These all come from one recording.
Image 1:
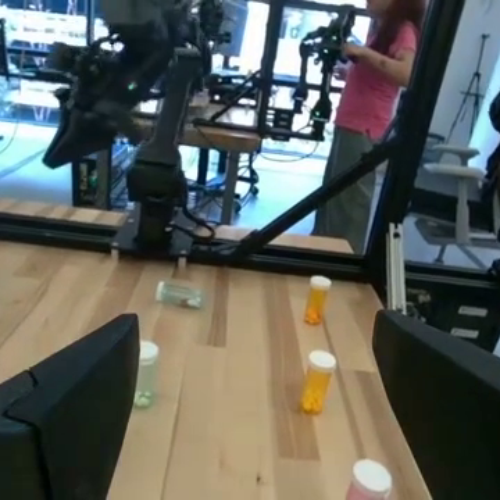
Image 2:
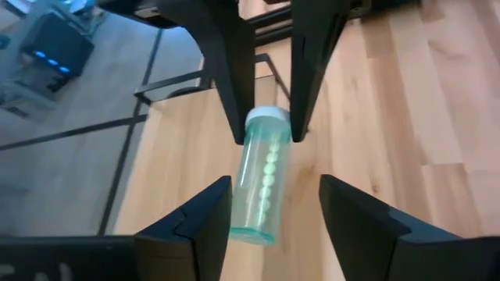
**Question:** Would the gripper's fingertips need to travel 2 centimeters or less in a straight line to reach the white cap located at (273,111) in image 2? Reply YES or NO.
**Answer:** NO

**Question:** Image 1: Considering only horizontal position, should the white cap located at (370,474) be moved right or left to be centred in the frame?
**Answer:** left

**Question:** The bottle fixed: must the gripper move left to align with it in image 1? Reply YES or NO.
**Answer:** NO

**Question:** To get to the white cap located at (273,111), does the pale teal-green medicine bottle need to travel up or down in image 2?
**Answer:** up

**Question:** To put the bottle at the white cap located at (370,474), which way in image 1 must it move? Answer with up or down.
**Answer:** down

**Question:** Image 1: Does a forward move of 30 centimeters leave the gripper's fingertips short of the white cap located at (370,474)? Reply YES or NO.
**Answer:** NO

